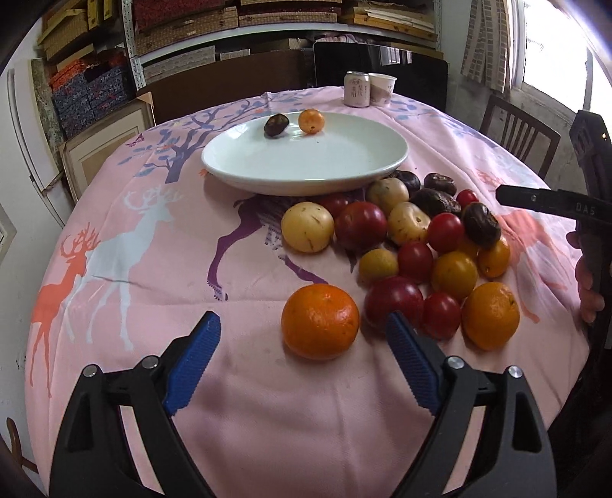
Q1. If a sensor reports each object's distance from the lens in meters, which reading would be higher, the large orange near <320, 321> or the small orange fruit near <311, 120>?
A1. the small orange fruit

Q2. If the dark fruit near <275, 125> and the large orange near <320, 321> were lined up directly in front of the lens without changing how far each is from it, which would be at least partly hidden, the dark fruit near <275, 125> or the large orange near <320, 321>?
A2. the dark fruit

